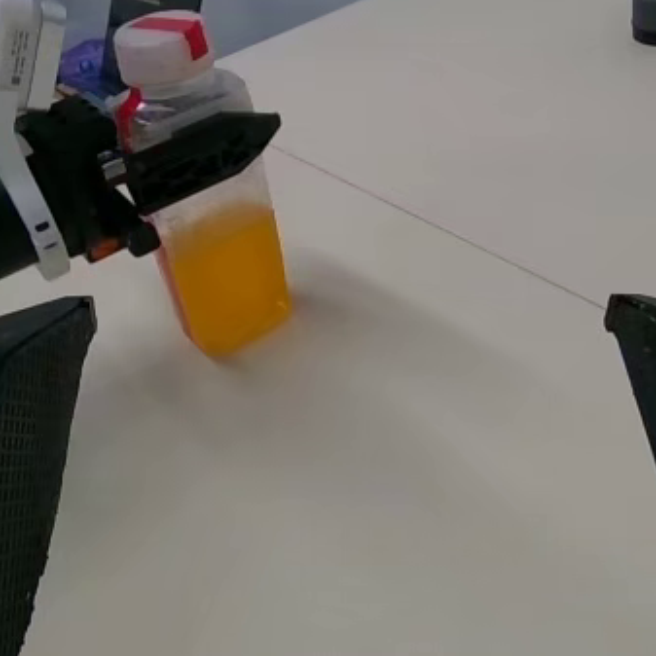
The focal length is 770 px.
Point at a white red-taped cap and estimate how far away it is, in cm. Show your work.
Location: (160, 47)
Edge pixels: (117, 61), (205, 36)
Apparent span = sqrt((205 - 117)^2 + (61 - 36)^2) = 91 px
True span: about 3.6 cm
Depth = focal length * true span / apparent span = 770 * 3.6 / 91 = 30.5 cm
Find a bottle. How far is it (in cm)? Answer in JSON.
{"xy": [220, 261], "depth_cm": 35.9}
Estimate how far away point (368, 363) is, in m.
0.358
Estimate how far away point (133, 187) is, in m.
0.312
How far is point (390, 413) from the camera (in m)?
0.329
